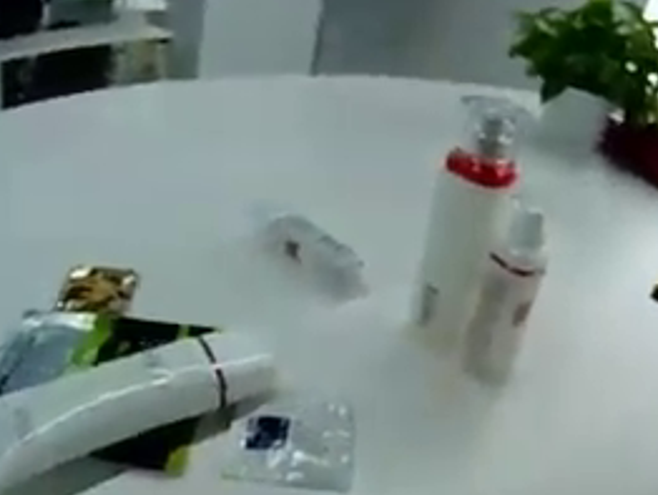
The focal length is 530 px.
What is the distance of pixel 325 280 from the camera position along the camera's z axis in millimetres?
415

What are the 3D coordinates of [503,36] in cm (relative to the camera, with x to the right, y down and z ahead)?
(85.7, -117.4, 260.0)

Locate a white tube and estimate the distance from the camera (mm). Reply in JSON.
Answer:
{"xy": [111, 415], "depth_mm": 242}

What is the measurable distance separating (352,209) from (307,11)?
8.791 feet

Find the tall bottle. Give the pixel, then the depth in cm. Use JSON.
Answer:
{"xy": [463, 234], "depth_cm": 31.5}

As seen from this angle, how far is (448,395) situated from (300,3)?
9.590 ft

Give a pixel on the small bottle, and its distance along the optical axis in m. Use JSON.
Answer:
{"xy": [508, 297], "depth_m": 0.300}

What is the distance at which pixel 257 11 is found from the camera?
8.814 feet

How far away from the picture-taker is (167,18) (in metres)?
2.783

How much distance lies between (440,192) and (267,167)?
350mm

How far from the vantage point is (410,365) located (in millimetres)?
332

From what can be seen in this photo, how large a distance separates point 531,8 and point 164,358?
2.751 metres

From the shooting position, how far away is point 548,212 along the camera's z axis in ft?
2.070

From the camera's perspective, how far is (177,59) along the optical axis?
2.781m

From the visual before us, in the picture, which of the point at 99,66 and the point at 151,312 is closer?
the point at 151,312

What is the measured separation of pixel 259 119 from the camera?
0.841 metres

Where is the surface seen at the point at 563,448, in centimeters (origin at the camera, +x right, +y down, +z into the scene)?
(13.8, 11.5, 27.5)

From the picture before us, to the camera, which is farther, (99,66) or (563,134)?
(99,66)

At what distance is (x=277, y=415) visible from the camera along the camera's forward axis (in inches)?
11.14

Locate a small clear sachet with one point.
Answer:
(292,443)

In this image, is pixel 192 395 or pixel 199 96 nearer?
pixel 192 395
